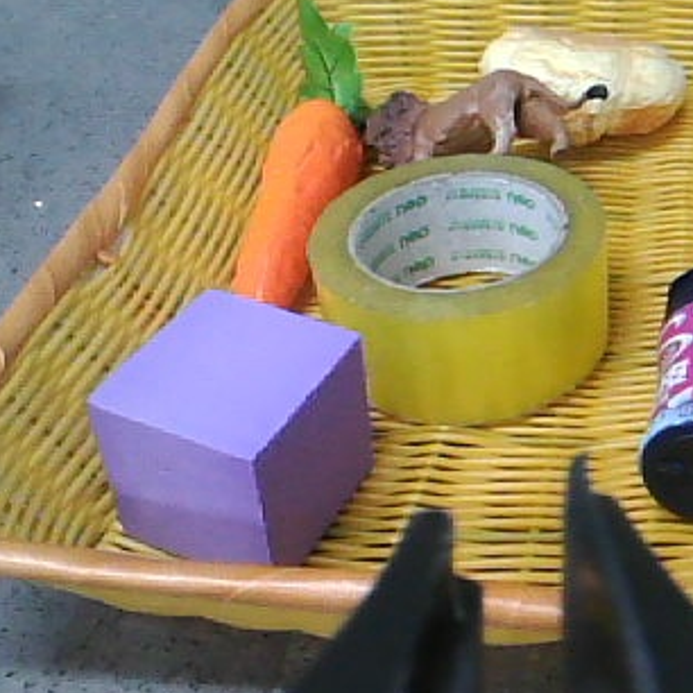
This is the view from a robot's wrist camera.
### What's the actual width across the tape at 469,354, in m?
Around 0.102 meters across.

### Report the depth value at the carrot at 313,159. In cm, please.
It's 48.0 centimeters away.

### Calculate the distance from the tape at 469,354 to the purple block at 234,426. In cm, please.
I'd say 8.9 centimeters.

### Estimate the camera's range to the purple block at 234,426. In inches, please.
Around 12.6 inches.

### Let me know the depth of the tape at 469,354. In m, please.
0.376 meters.

